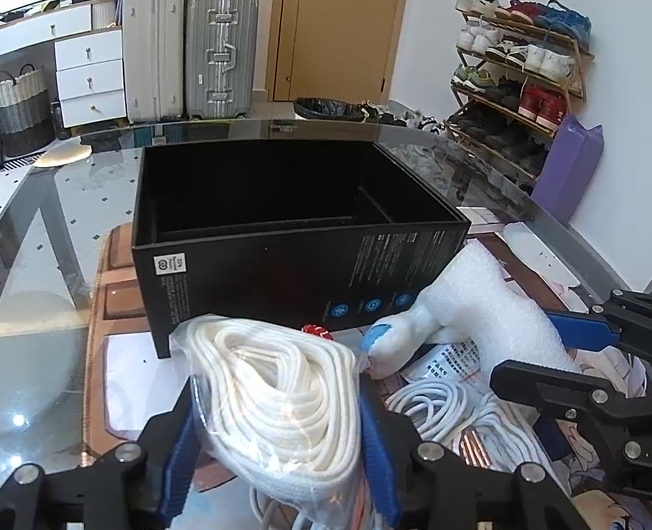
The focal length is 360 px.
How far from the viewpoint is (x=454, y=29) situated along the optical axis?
180.3 centimetres

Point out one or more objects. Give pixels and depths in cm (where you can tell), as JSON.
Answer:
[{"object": "glass table", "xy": [10, 311]}, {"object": "open black box", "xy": [300, 247], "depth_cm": 15.9}]

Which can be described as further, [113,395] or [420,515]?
[113,395]

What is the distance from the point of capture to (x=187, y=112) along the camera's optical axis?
164.4 centimetres

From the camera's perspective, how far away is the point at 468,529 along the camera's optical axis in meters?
0.050

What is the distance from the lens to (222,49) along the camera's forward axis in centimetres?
145.5

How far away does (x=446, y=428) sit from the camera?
0.446 ft

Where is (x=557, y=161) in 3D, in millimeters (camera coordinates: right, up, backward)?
(930, 421, -1160)

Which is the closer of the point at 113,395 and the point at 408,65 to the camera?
the point at 113,395

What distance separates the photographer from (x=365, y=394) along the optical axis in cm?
10.3

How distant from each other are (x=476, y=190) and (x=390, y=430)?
1.410 ft

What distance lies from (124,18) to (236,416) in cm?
182.5

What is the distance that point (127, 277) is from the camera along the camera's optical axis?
0.210 meters

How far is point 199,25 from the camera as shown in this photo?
1342 millimetres

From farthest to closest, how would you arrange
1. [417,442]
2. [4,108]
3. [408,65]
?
[408,65]
[4,108]
[417,442]

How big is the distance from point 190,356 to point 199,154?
159 millimetres

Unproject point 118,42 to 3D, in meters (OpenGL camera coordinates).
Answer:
(-0.931, 1.090, -1.240)

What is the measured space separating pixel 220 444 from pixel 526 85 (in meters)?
1.724
